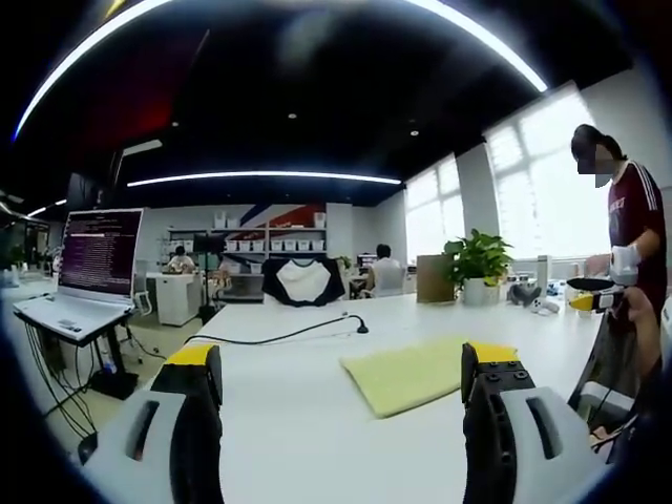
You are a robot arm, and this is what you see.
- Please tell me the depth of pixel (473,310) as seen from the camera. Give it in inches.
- About 32.0 in.
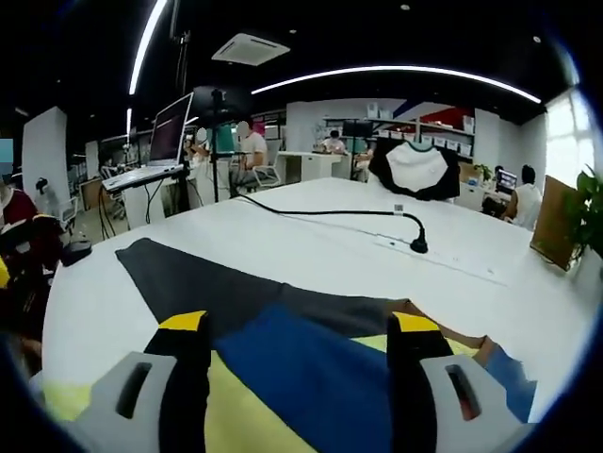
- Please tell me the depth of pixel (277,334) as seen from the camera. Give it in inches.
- About 6.5 in.
